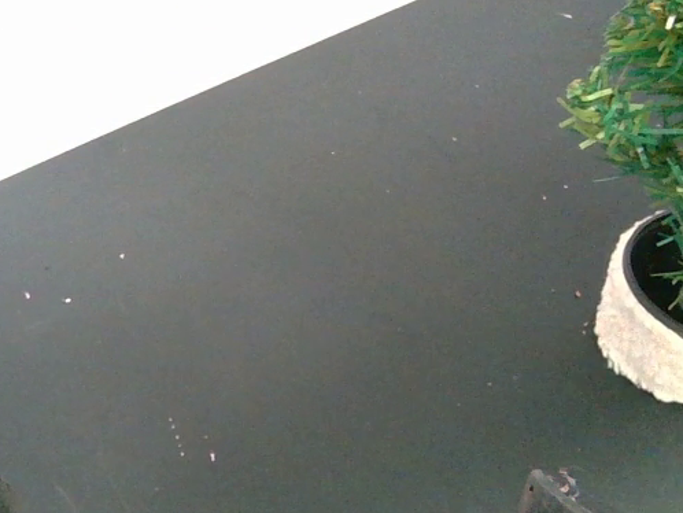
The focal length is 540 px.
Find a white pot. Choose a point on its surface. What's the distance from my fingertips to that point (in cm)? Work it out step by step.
Where the fingertips would meet: pixel (270, 506), depth ~ 9.6 cm
White pot: pixel (648, 349), depth ~ 29.5 cm
Ahead = object depth - fingertip depth = 29.5 - 9.6 = 19.9 cm
Right of the fingertips ~ 21.0 cm
Down from the fingertips ~ -1.7 cm
Total distance = sqrt(ahead**2 + right**2 + down**2) = sqrt(19.9**2 + 21.0**2 + (-1.7)**2) = 29.0 cm
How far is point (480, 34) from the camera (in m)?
0.560
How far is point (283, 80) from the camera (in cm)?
57.3
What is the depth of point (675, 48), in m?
0.189
